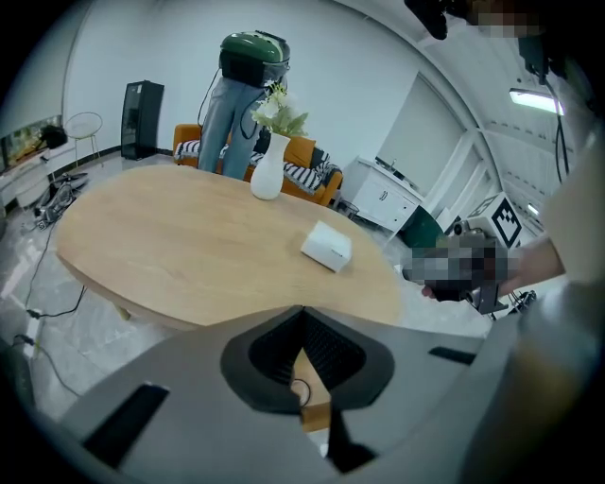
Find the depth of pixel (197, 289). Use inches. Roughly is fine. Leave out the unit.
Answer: 7
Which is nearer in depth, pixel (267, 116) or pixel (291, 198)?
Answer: pixel (267, 116)
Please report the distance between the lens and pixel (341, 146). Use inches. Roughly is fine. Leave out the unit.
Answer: 65
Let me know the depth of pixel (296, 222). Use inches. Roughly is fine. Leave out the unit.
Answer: 16
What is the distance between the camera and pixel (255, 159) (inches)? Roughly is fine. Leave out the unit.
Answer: 46
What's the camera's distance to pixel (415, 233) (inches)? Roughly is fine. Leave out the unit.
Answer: 84
